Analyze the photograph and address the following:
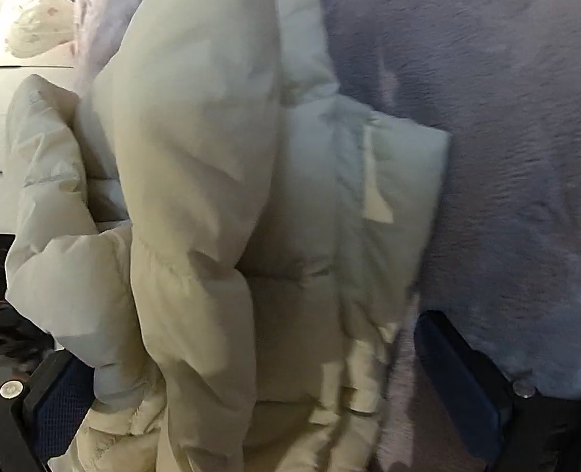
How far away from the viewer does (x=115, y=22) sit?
412 millimetres

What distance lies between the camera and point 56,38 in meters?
1.504

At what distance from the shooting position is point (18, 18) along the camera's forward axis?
1.244 metres

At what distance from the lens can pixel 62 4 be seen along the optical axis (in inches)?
54.98

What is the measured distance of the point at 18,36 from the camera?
1.313m
